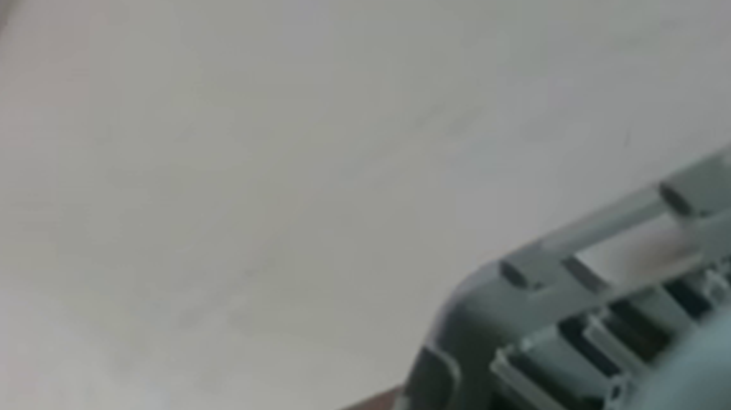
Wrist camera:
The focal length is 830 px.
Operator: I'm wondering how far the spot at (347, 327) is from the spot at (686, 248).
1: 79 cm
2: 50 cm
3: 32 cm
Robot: 3: 32 cm
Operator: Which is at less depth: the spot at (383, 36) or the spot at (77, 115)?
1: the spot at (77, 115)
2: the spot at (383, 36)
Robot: 2: the spot at (383, 36)
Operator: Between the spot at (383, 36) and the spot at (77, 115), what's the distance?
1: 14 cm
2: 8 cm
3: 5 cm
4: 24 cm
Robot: 4: 24 cm
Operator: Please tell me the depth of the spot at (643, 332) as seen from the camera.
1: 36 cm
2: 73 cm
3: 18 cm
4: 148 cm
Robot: 1: 36 cm
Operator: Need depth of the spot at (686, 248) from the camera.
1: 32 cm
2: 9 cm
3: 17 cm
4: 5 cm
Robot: 1: 32 cm
